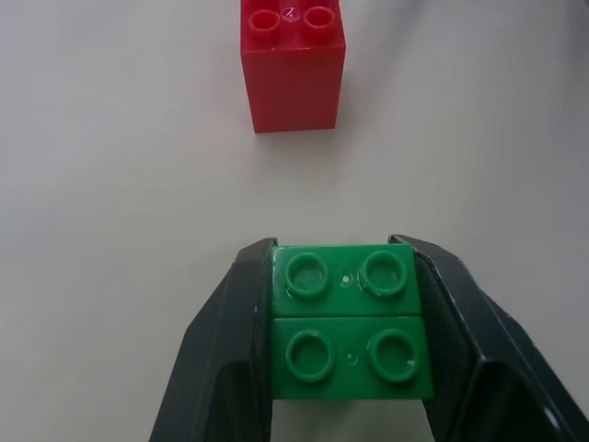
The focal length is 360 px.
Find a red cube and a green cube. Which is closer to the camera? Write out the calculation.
Red cube: pixel (293, 41), depth ≈ 10.9 cm
Green cube: pixel (326, 358), depth ≈ 7.3 cm
Compare the depths: 7.3 < 10.9
Closer to the camera: green cube
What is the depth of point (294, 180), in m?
0.133
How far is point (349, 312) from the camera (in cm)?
7.7
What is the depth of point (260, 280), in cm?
7.4
